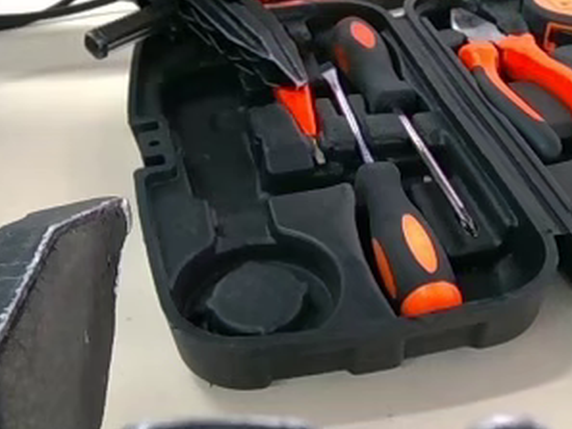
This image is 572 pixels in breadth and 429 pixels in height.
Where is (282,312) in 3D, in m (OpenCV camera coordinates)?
(-0.001, 0.033, 0.259)

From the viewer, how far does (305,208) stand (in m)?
0.294

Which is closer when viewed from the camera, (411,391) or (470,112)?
(411,391)

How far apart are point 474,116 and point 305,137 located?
0.248 feet

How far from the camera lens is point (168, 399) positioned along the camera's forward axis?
0.256m

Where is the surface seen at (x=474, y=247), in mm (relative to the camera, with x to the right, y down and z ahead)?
(72, 12, 285)

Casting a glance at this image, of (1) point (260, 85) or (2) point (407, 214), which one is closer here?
(2) point (407, 214)

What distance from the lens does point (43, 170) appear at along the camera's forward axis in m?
0.361

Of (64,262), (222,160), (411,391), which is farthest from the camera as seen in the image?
(222,160)

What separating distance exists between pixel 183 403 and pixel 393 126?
0.153 meters

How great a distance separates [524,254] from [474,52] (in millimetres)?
141

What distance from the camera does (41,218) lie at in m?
0.086

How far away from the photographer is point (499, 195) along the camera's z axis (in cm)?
29.3

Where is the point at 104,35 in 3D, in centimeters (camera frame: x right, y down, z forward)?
(-8.9, -8.9, 37.7)

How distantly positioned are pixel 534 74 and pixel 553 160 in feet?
0.241

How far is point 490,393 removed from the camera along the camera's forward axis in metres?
0.249

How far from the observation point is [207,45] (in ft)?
1.276

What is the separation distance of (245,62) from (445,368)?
0.609 ft

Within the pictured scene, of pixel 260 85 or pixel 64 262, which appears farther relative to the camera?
pixel 260 85

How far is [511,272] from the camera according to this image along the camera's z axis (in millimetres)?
276

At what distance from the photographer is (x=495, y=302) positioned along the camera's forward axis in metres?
0.242

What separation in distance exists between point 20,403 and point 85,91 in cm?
37.0

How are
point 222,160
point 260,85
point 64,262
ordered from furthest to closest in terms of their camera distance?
point 260,85 > point 222,160 > point 64,262
